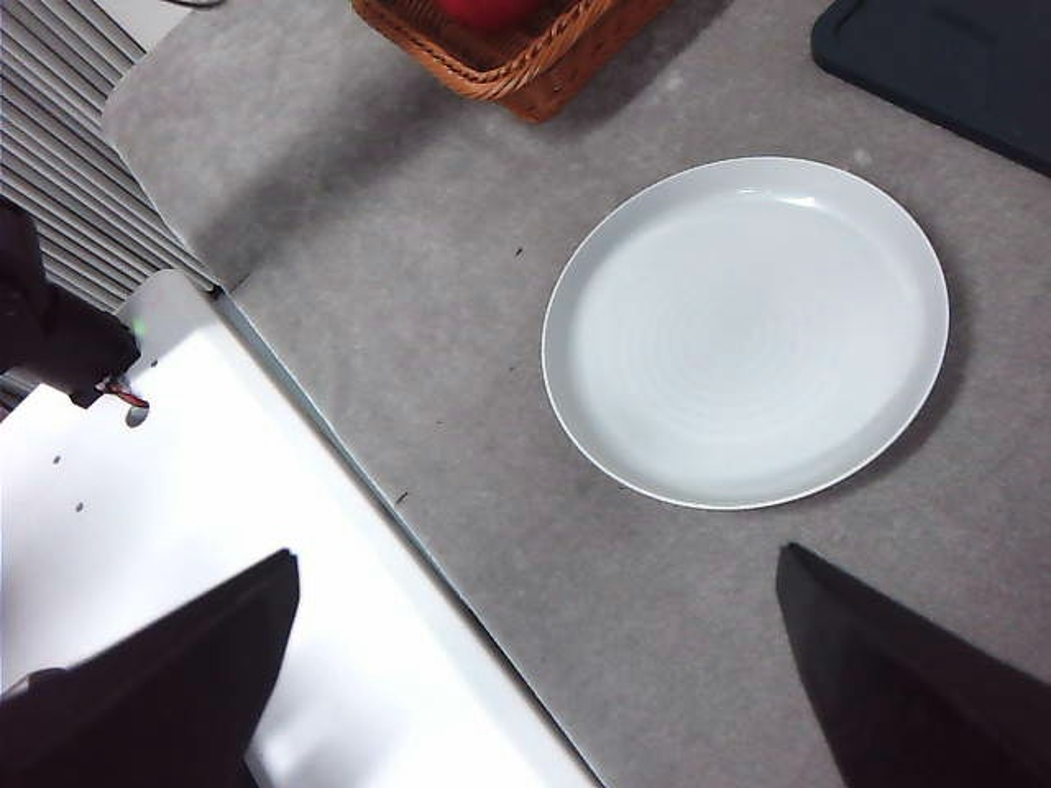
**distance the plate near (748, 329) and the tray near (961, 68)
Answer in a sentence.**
It's about 171 mm.

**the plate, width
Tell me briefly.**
185 mm or so.

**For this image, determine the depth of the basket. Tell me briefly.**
Close to 407 mm.

